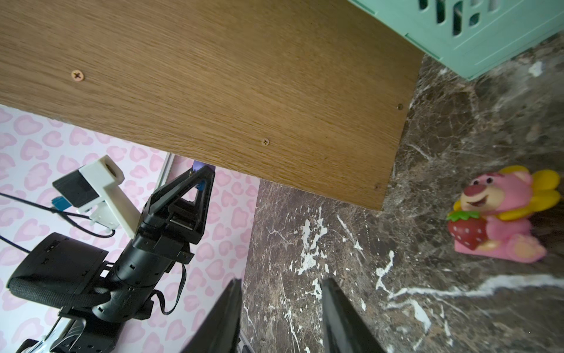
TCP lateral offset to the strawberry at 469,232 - Right by 12.4 centimetres.
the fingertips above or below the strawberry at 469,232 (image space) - Below.
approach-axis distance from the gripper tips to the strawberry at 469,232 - 3.9 centimetres.
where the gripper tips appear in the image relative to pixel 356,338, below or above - Above.
